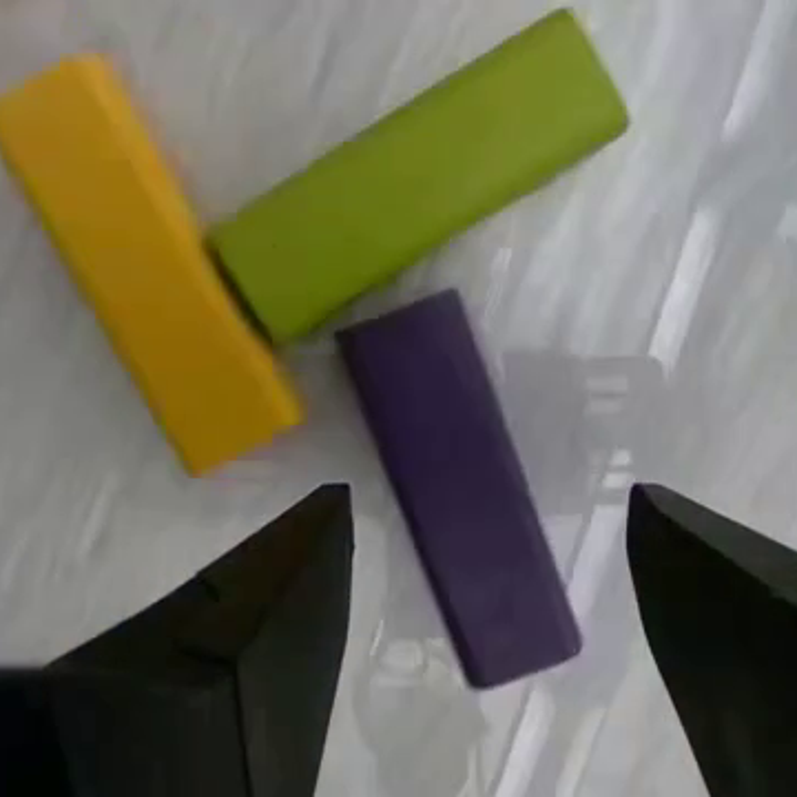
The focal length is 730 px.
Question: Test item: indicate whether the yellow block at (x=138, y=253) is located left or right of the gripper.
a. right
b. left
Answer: b

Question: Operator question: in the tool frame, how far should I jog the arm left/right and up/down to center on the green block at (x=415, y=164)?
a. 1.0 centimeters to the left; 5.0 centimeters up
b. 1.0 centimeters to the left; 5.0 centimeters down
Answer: a

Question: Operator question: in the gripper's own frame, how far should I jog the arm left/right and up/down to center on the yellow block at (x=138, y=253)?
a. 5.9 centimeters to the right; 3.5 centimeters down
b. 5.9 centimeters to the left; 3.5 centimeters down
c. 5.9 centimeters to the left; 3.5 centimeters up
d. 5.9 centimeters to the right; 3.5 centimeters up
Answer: c

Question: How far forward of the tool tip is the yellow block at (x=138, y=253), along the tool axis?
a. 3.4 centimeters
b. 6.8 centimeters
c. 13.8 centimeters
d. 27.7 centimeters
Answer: a

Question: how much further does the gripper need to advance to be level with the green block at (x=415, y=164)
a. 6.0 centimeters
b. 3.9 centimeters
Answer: b

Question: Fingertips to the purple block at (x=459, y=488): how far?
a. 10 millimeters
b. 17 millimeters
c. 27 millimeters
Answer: c

